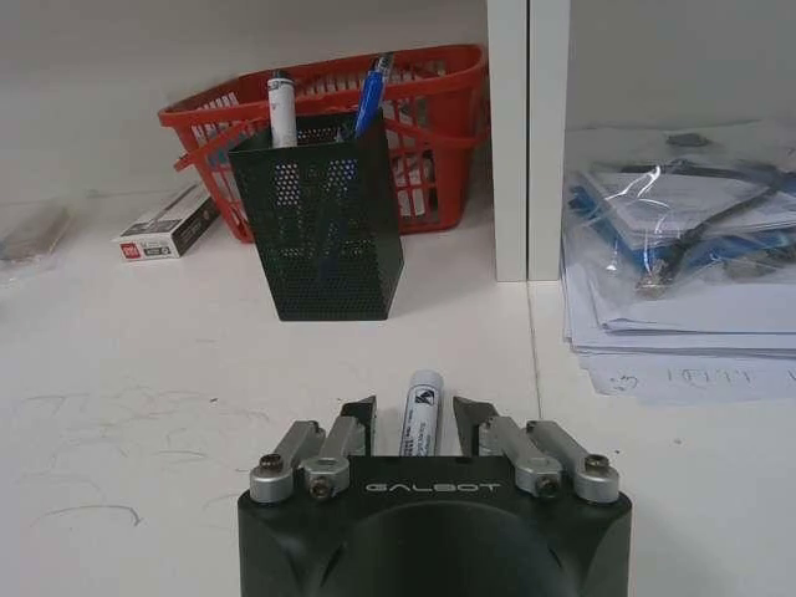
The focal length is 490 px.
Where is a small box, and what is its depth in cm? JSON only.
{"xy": [168, 225], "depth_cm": 43.2}
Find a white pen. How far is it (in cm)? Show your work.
Position in the image: (423, 416)
Edge pixels: (405, 412), (439, 416)
Size in pixels = sqrt((439 - 405)**2 + (416 - 412)**2) = 34 px
Actual size ~ 1.5 cm
Distance from the camera = focal length * actual size / size in pixels = 490 * 1.5 / 34 = 21.6 cm
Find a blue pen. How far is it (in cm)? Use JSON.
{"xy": [368, 90], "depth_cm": 27.6}
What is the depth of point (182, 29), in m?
0.487
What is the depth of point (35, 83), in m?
0.549
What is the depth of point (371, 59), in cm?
46.4
